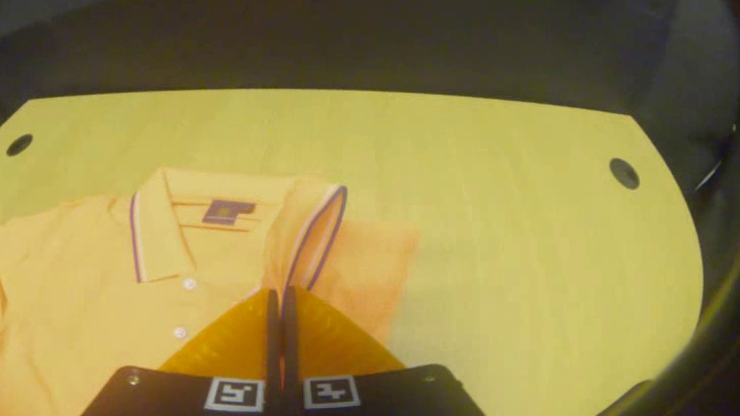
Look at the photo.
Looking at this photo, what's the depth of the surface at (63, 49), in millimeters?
Maybe 274 mm.
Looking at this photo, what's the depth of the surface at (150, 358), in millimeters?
Its depth is about 160 mm.
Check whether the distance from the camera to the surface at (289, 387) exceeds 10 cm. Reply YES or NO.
NO
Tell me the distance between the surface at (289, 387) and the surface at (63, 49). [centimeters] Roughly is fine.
I get 59 cm.
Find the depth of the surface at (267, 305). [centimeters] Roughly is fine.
The camera is 13 cm from the surface at (267, 305).
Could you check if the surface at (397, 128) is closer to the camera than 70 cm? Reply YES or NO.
YES
